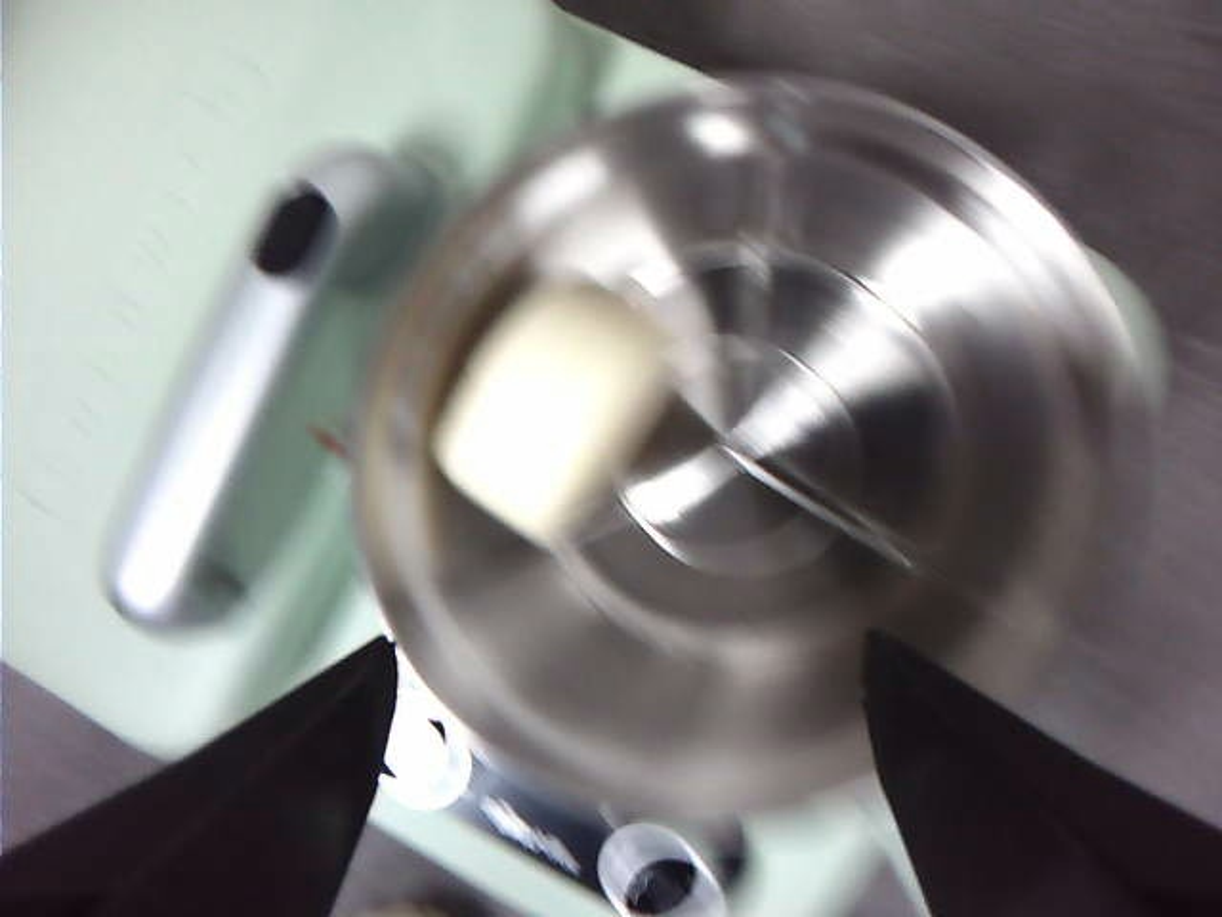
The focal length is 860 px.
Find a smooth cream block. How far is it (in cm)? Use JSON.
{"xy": [558, 396], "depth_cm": 18.2}
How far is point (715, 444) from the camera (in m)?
0.22
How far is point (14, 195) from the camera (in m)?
0.24
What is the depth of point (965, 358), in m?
0.18
